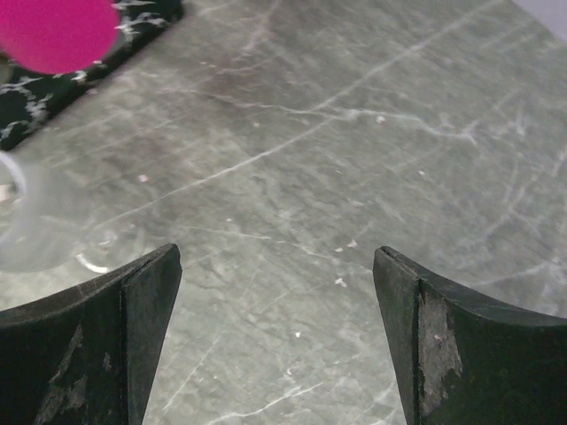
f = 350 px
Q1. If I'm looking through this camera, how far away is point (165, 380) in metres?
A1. About 0.324m.

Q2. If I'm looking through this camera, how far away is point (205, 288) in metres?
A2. About 0.343m.

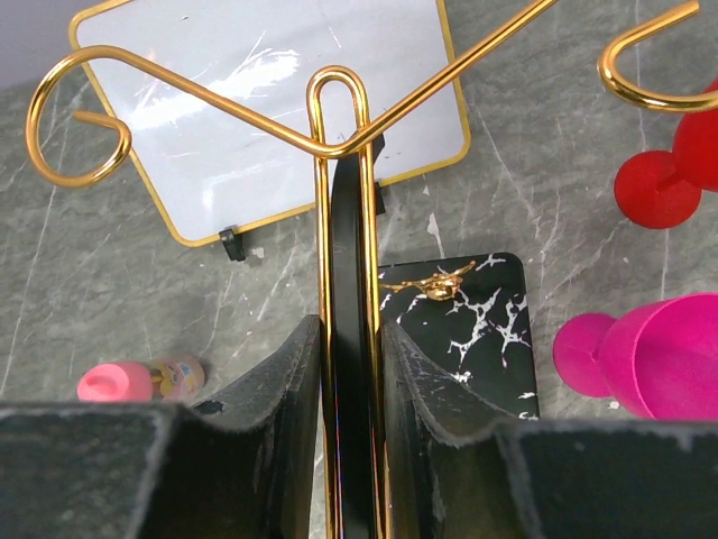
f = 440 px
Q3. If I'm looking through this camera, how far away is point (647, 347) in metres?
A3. About 0.325m.

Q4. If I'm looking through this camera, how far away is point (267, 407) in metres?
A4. About 0.075m.

